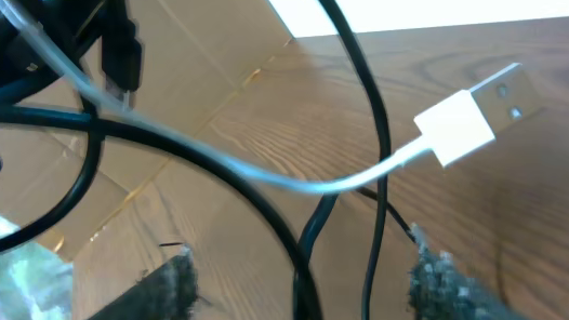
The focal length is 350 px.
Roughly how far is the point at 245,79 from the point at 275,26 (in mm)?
166

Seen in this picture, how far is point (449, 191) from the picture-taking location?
34.9 centimetres

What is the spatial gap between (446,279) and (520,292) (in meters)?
0.23

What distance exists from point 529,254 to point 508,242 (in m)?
0.02

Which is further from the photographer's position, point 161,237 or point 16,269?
point 16,269

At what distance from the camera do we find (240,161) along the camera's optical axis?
0.67m

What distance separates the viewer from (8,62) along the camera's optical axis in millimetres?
163

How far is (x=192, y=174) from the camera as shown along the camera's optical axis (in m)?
0.76

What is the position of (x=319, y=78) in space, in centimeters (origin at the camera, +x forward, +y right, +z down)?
(70.6, 7.2, -16.5)

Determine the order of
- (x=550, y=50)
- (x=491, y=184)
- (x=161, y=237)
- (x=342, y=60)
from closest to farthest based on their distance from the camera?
(x=491, y=184) → (x=550, y=50) → (x=161, y=237) → (x=342, y=60)

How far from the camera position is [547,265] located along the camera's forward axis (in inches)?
10.07

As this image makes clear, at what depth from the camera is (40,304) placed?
2.823 ft

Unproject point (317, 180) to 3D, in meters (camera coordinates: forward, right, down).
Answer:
(0.492, 0.047, 0.028)

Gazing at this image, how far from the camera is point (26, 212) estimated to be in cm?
79.2

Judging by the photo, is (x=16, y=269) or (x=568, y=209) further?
(x=16, y=269)

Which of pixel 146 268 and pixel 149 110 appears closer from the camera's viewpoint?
pixel 146 268

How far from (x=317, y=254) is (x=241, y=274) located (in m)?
0.11

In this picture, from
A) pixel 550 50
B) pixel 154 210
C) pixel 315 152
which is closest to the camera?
pixel 550 50

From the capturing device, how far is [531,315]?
242 mm

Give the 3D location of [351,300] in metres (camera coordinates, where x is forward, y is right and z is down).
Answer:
(0.336, 0.064, 0.135)

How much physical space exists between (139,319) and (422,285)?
66 millimetres

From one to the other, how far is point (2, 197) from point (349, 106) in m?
0.76

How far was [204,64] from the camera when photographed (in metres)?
0.89
